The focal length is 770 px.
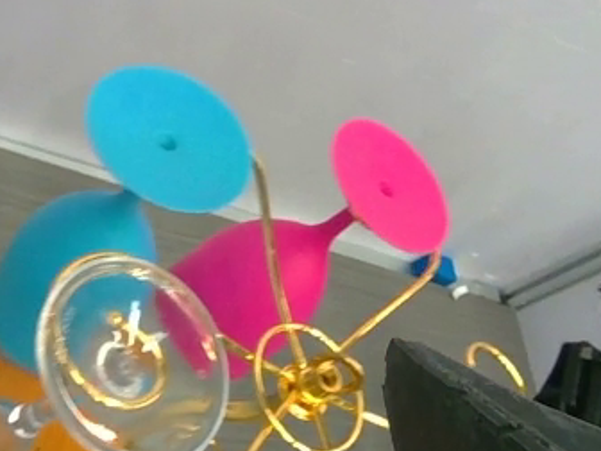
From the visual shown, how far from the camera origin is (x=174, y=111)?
33.0 centimetres

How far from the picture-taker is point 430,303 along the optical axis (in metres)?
0.978

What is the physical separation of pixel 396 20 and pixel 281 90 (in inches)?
4.52

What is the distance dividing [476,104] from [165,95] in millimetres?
488

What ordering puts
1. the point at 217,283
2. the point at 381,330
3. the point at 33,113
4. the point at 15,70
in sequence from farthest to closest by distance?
the point at 381,330 > the point at 33,113 > the point at 15,70 > the point at 217,283

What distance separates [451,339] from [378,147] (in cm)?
61.2

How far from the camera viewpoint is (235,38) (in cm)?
63.8

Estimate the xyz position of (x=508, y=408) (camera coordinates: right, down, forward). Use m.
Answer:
(0.027, 0.025, 0.108)

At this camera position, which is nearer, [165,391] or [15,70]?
[165,391]

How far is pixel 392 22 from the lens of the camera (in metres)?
0.652

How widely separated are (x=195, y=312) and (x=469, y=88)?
1.753 ft

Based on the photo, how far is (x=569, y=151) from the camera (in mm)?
854

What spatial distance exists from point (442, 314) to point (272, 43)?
18.23 inches

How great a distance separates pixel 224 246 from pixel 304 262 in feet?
0.164

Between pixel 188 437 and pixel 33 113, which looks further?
pixel 33 113

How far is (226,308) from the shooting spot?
428 millimetres

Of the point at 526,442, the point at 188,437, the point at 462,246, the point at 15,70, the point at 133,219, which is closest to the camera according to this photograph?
the point at 526,442

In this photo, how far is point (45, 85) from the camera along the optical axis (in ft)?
2.107

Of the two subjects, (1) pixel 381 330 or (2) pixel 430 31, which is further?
(1) pixel 381 330

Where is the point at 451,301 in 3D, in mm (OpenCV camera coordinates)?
(183, 96, 1009)

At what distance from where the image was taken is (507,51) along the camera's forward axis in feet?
2.314

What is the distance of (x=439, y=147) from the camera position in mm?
811

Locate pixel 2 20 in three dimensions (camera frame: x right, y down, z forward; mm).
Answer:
(-231, -160, 575)
